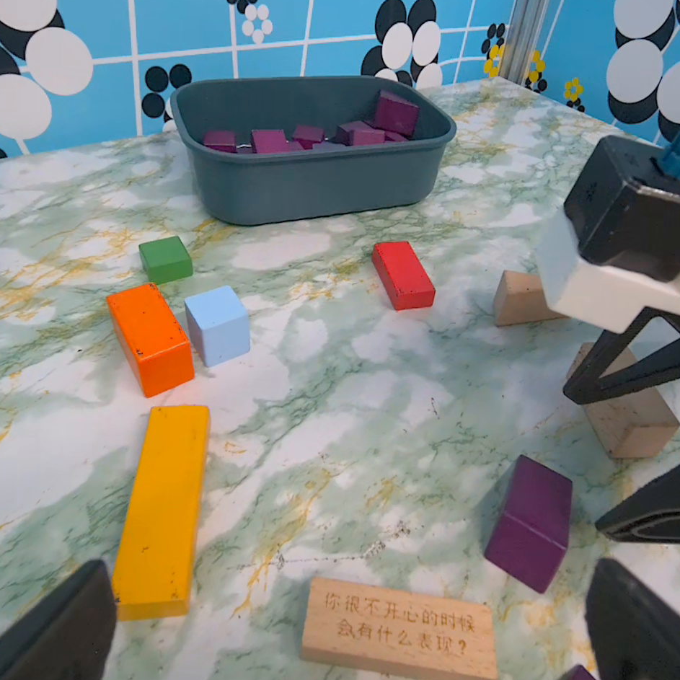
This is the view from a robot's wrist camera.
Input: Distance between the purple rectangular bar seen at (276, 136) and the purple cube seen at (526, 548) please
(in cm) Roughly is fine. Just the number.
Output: 35
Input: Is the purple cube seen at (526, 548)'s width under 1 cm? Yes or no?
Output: No
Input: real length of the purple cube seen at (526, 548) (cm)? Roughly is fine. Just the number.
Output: 6
